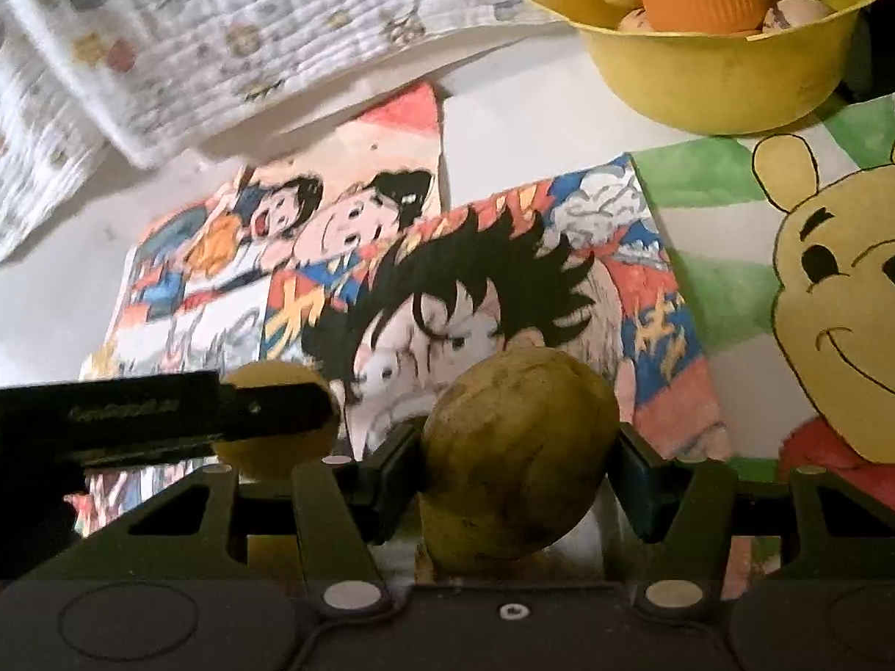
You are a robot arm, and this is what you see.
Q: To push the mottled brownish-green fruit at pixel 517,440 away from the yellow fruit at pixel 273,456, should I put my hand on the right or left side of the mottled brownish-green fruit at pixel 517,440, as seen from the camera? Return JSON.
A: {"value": "left"}
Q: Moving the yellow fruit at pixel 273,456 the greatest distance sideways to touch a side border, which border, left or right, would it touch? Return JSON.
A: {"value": "right"}
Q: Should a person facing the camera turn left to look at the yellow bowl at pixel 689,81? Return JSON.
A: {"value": "yes"}
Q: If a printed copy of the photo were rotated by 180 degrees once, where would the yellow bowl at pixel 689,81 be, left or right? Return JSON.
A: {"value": "left"}
